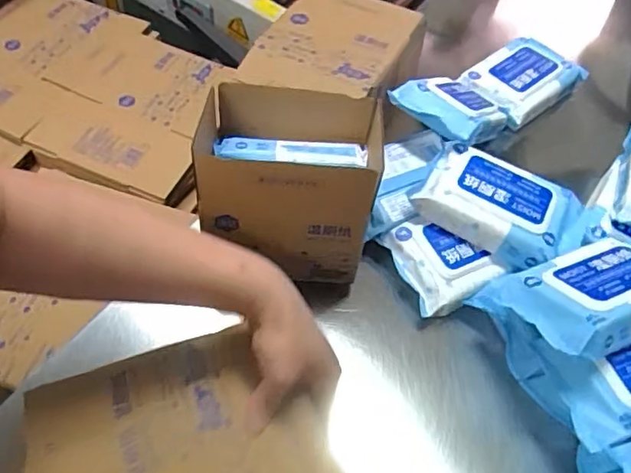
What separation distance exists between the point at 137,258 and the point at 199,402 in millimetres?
135

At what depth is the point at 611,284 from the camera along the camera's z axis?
1.628ft

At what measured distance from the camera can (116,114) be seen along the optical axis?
0.744 m

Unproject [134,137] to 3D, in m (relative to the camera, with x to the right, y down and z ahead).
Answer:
(-0.232, -0.127, 0.721)

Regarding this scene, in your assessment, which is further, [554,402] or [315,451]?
[554,402]

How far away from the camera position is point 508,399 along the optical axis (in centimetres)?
56.1

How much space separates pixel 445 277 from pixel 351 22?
0.327 metres

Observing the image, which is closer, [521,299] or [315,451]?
[315,451]

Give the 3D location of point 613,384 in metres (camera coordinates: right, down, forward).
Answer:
(0.252, 0.126, 0.477)

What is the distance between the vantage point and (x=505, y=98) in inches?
28.89

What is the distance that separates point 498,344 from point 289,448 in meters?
0.263

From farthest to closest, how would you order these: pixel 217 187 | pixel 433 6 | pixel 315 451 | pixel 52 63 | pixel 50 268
pixel 433 6 → pixel 52 63 → pixel 217 187 → pixel 315 451 → pixel 50 268

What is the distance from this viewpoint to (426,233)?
597 millimetres

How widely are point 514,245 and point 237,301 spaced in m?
0.298

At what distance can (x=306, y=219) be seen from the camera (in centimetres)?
50.5

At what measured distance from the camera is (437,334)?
59.6cm

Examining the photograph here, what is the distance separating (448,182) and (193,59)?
433mm

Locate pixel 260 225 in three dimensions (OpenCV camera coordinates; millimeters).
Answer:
(-50, -10, 513)

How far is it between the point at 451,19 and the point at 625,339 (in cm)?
64.2

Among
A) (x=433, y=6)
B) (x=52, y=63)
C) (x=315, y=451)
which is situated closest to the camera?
(x=315, y=451)

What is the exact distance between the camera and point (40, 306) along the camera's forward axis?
0.599 meters

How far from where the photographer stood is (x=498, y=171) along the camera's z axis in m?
0.595
